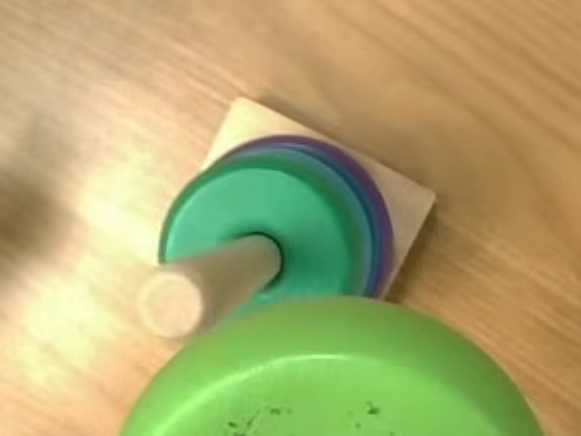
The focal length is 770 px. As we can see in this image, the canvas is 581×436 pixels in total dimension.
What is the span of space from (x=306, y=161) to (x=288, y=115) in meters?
0.084

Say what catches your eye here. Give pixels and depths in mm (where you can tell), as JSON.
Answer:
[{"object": "wooden peg", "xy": [209, 290], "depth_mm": 161}, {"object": "dark green ring", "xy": [229, 217]}]

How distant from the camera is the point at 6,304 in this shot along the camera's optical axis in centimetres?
32.7

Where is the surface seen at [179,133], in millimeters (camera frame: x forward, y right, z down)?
(317, -44, -34)

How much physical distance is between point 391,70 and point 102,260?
14.1cm

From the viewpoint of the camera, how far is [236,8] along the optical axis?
313 millimetres

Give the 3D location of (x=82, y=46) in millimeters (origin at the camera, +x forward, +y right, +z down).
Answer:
(321, -84, -69)

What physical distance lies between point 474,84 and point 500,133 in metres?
0.022

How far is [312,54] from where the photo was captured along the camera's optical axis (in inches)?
12.21

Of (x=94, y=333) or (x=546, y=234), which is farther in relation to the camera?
(x=94, y=333)

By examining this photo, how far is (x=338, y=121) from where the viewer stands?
309mm

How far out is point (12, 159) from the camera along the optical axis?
0.325 metres

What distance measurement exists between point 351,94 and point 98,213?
0.374 feet

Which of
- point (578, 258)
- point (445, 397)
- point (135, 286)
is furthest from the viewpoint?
point (135, 286)

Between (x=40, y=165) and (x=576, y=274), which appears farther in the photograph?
(x=40, y=165)

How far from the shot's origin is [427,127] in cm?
30.6

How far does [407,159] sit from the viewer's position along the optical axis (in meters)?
0.307

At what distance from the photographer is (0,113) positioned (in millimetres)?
325
